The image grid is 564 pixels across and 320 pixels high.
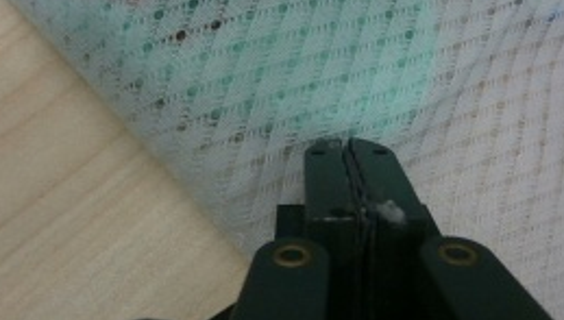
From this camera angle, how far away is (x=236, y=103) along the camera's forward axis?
12.7cm

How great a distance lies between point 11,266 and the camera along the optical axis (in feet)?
0.406

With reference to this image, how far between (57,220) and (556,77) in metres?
0.148

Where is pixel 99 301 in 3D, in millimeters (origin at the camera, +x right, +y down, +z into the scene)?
(-46, 35, 122)

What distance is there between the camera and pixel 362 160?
3.78 inches

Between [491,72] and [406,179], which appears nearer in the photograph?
[406,179]

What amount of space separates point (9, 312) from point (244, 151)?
0.233ft

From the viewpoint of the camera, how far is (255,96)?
0.408 feet

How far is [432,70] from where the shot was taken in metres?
0.136

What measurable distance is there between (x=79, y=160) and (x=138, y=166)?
0.62 inches

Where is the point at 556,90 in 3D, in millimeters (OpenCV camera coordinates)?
(83, -21, 138)

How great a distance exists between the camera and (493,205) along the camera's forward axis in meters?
0.124

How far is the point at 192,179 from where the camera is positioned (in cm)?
12.7

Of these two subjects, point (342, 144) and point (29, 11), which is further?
point (29, 11)

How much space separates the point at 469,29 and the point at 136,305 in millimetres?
122

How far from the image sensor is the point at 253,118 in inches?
4.69

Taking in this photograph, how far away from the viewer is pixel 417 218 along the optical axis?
77 millimetres

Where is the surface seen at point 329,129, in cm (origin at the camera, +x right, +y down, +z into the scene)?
(1.2, -0.8, 12.0)

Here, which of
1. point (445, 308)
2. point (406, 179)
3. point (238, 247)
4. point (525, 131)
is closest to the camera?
point (445, 308)

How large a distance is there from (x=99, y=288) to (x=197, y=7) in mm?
79

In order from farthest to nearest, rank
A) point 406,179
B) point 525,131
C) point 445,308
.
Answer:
point 525,131 > point 406,179 > point 445,308

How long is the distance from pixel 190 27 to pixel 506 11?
0.095 metres

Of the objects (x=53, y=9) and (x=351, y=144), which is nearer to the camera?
(x=351, y=144)
